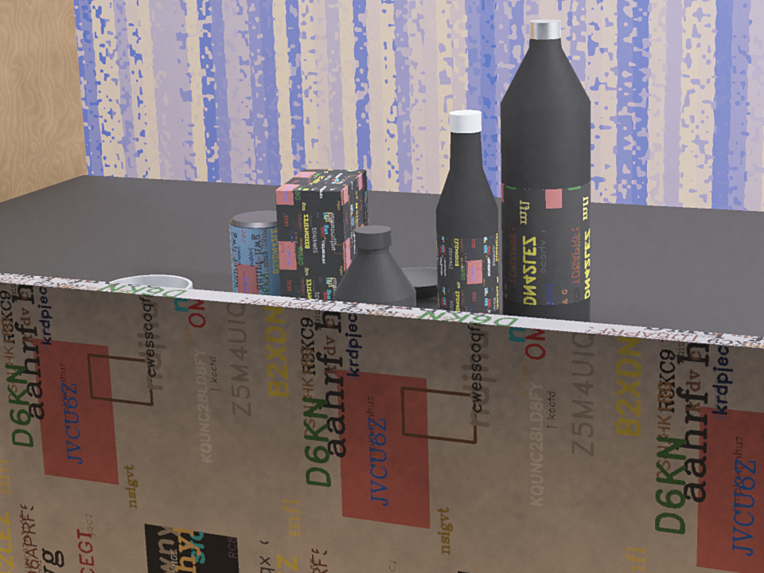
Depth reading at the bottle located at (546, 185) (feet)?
approximately 5.0 ft

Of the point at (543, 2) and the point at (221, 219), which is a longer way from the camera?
the point at (543, 2)

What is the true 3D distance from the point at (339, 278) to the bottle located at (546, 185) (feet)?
approximately 0.7 ft

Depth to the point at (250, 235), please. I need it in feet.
approximately 5.1 ft

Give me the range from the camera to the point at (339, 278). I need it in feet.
approximately 4.9 ft

